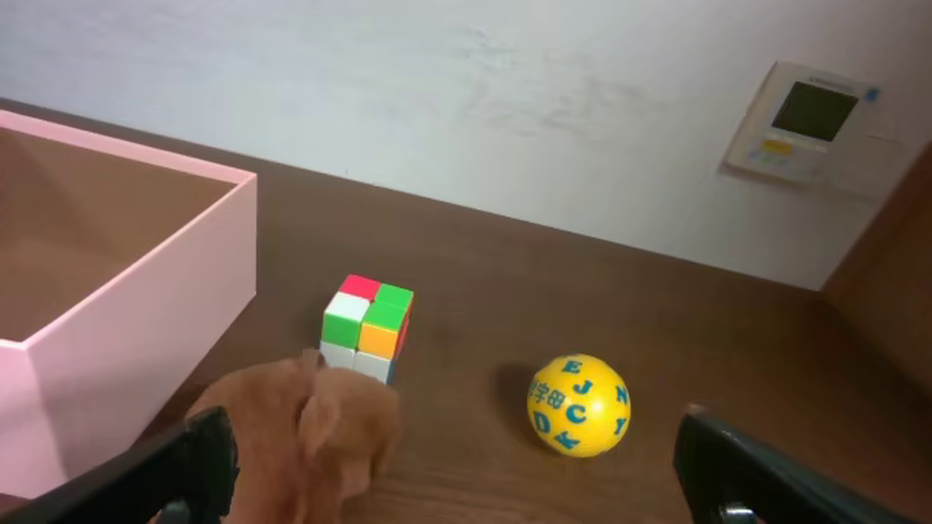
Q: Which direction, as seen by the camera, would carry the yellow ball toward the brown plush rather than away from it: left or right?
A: Left.
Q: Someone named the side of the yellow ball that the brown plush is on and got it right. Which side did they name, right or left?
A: Left.
